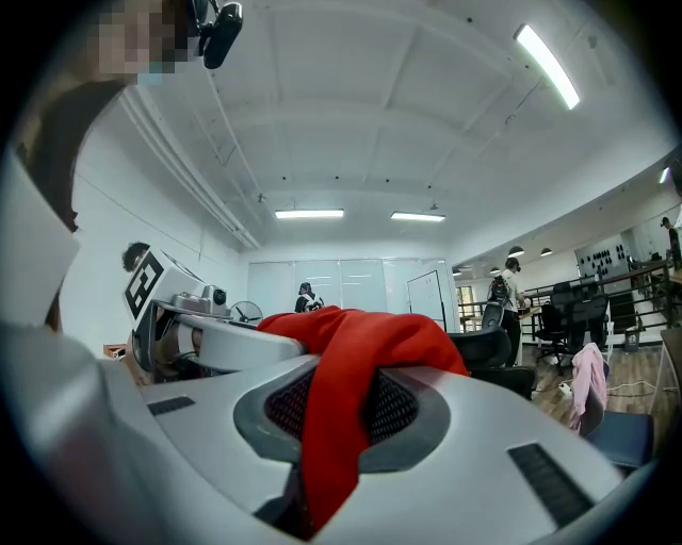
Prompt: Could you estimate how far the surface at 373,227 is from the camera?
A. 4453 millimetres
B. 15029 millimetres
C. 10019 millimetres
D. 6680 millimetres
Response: A

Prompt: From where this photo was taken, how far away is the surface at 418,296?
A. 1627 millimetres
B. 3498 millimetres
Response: B

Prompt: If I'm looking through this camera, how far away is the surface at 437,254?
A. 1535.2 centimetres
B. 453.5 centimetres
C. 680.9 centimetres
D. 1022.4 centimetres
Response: B

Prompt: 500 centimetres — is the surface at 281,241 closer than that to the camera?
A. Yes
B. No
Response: A

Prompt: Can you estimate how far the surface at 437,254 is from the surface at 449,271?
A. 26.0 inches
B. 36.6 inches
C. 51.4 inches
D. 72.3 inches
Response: A

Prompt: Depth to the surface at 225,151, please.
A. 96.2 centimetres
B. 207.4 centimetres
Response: B

